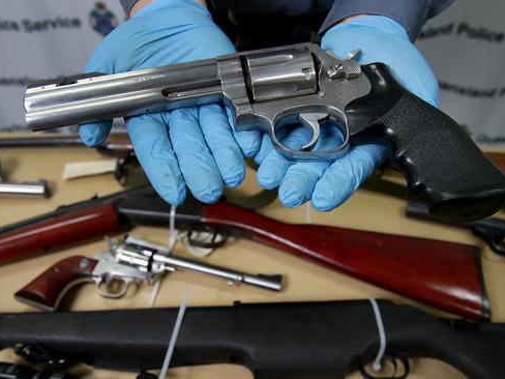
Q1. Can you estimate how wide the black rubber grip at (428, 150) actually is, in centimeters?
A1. 4.8cm

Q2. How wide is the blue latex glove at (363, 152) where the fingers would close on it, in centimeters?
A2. 8.9cm

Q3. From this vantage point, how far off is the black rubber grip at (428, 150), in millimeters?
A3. 303mm

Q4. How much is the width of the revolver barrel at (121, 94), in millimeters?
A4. 28mm

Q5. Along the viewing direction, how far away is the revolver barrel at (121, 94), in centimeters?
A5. 31.9cm

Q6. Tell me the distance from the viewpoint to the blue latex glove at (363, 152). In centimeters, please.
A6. 33.7cm

